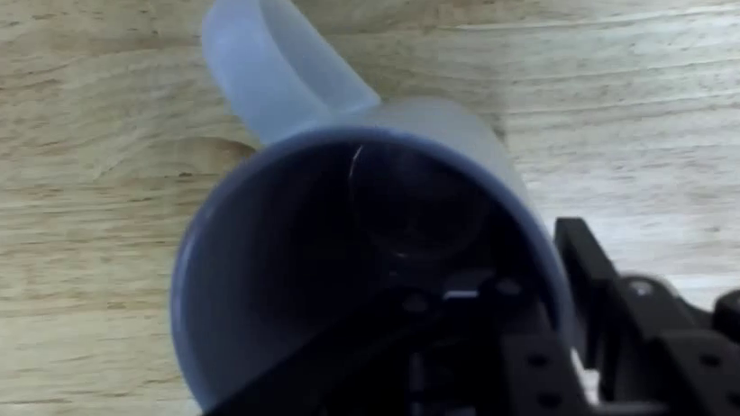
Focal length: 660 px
distance from camera to the handle seen at (255, 64): 6 inches
depth to the point at (385, 240): 10 inches
depth to the point at (98, 43): 10 inches
farther target (the point at (3, 346), the point at (231, 49)): The point at (3, 346)
depth at the point at (599, 79): 9 inches
the point at (66, 114) depth from viewpoint: 11 inches
